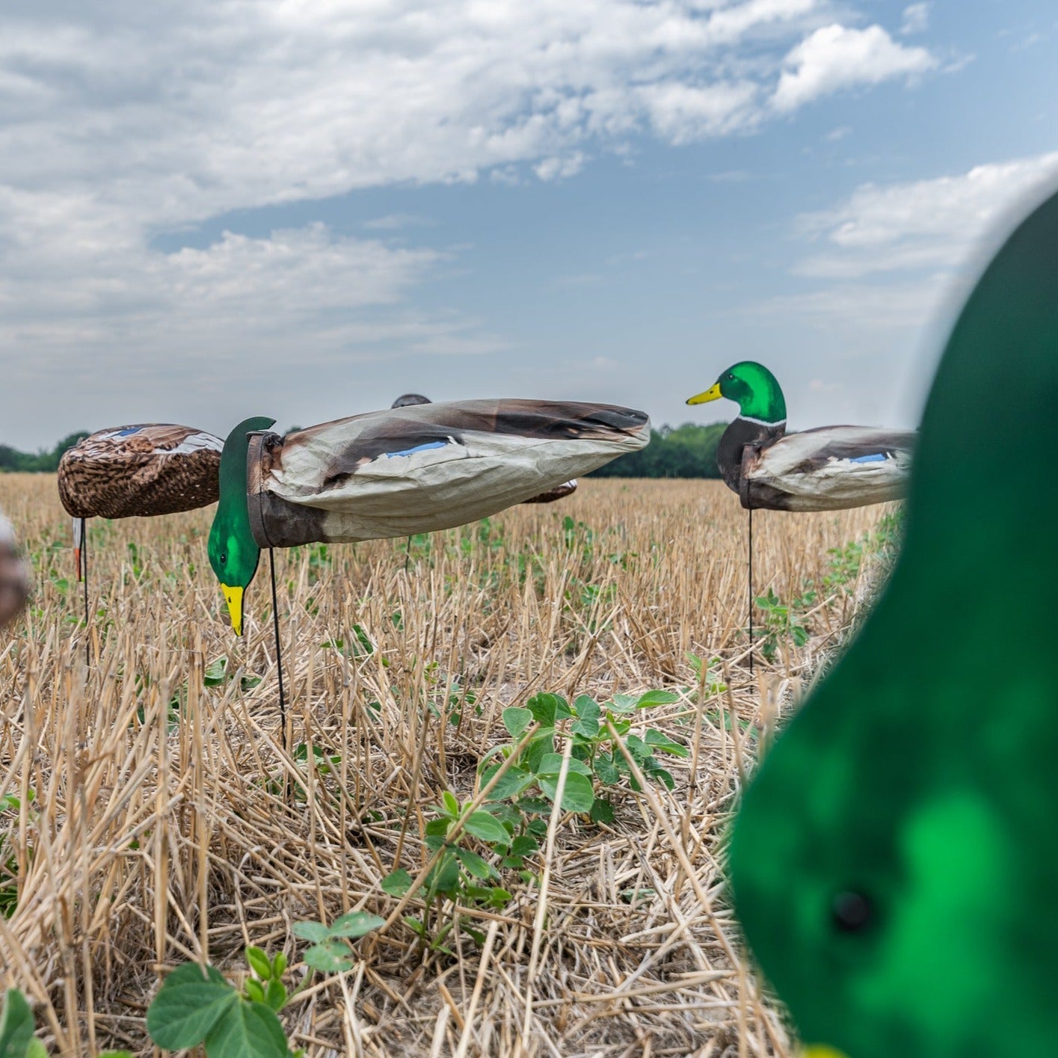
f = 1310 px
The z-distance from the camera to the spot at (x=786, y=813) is 752 mm.
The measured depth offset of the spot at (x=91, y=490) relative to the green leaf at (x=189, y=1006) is 895 mm.
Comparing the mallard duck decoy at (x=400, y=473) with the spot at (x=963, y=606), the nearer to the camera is the spot at (x=963, y=606).
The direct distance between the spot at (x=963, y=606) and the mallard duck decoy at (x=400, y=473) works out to 783 mm.
